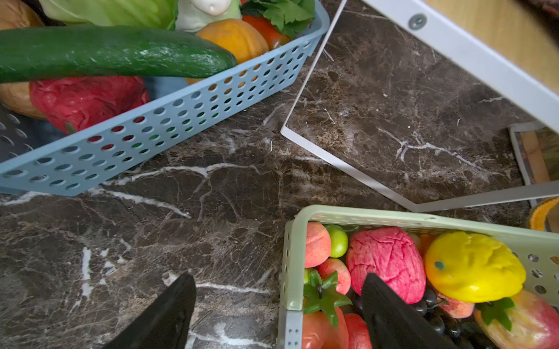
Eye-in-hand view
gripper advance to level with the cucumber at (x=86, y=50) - 0.086 meters
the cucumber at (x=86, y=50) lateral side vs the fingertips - left
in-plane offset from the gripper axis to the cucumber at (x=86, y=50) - left: 0.121 meters and up: 0.099 meters
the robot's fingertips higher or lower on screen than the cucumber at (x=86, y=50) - lower
